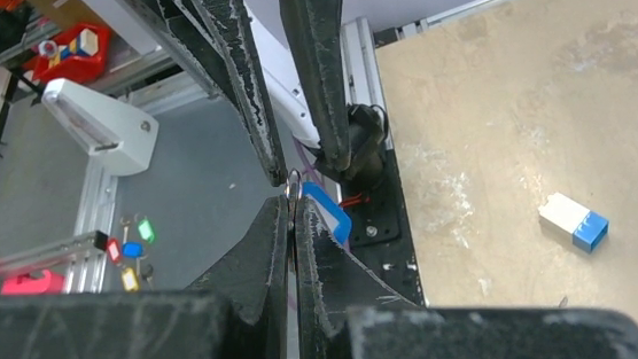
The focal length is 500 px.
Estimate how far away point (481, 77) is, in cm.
69.0
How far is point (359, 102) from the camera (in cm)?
75.9
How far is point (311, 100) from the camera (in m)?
0.151
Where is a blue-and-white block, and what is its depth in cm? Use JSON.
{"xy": [566, 218], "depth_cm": 52.2}
